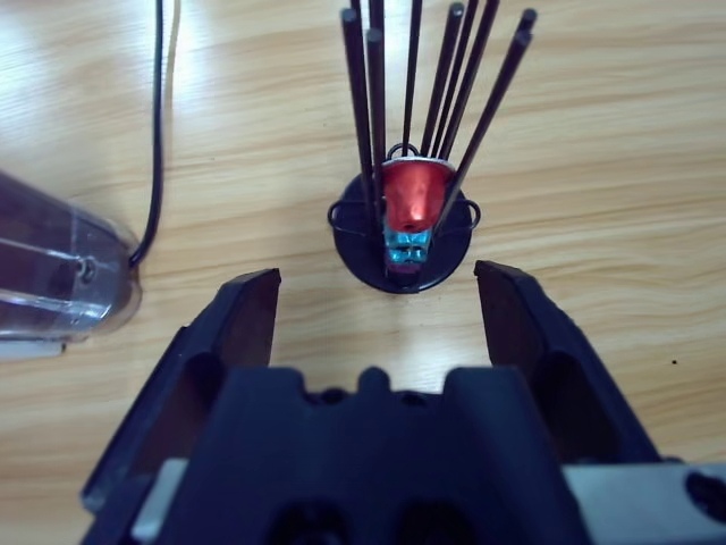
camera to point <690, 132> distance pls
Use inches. 11.2 inches.
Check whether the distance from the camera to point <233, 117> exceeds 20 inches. No.
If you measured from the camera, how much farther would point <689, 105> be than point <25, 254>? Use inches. 4.2 inches.
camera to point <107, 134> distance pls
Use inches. 11.6 inches.
